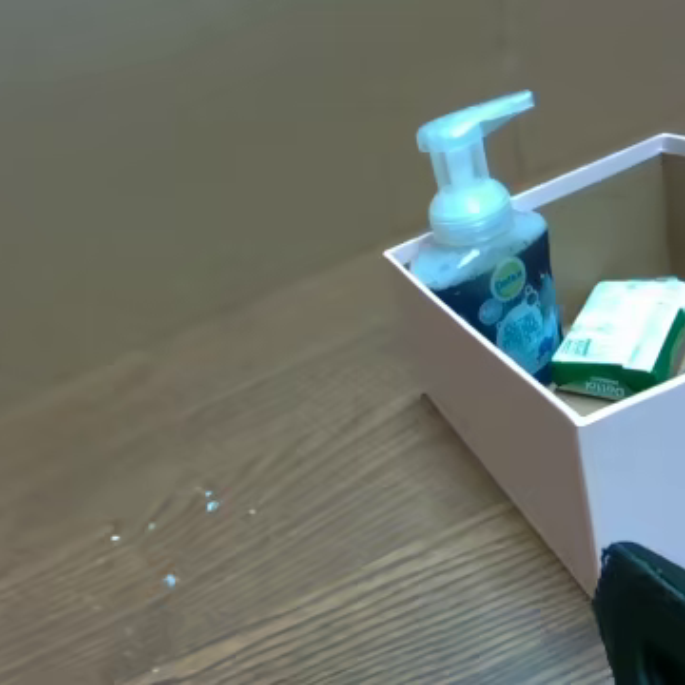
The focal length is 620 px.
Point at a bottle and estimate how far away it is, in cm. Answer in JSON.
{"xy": [480, 265], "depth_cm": 31.6}
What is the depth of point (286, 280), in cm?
62.9
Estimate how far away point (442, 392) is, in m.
0.349
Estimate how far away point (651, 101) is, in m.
0.646
